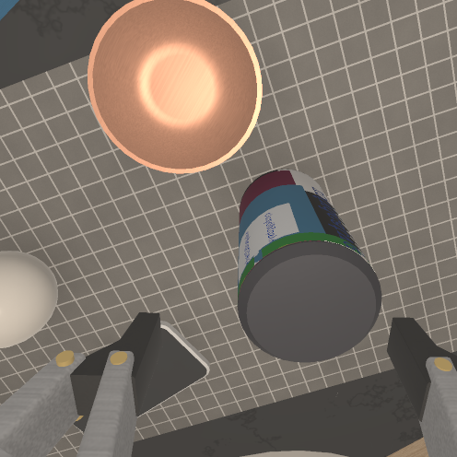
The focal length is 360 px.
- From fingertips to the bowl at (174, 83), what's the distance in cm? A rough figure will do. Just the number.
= 18
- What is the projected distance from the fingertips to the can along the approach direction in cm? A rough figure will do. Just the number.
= 3
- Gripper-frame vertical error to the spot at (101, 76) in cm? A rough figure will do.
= up: 8
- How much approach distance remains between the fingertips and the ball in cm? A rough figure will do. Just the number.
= 10
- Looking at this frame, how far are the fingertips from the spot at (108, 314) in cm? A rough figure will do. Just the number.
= 23
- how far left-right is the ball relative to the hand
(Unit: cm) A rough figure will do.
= left: 16
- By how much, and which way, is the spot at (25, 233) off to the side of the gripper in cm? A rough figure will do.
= left: 18
